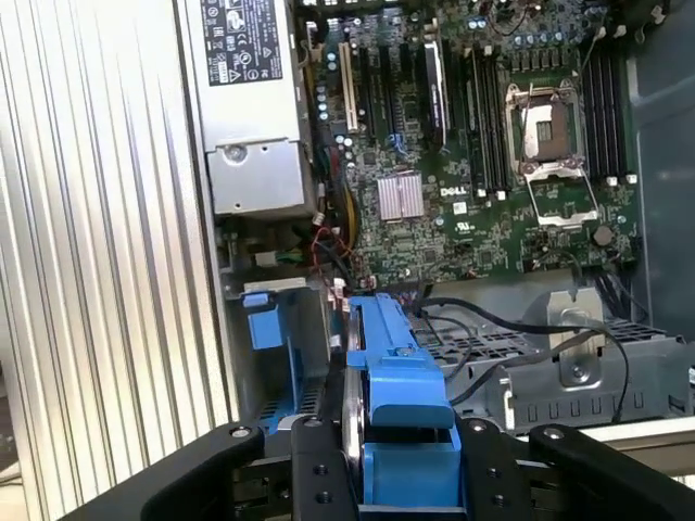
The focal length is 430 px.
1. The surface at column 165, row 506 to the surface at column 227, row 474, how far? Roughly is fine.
2 cm
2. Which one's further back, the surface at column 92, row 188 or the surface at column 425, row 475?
the surface at column 92, row 188
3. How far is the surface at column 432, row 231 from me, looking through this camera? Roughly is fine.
46 cm
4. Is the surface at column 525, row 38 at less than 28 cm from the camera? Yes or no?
no
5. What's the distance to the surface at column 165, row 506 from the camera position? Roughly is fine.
8 cm
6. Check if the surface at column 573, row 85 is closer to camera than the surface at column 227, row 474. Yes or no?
no
